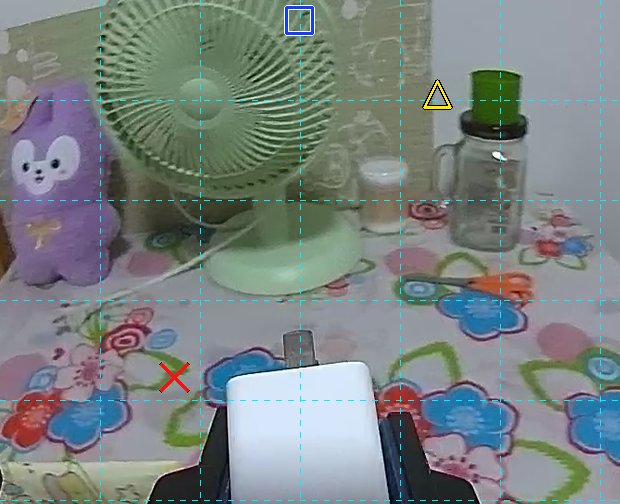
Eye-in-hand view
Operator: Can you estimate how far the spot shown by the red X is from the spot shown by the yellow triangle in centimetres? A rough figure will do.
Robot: roughly 44 centimeters
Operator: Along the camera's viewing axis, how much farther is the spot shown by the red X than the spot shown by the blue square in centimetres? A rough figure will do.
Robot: roughly 6 centimeters
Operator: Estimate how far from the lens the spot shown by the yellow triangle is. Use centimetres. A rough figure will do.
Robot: roughly 66 centimeters
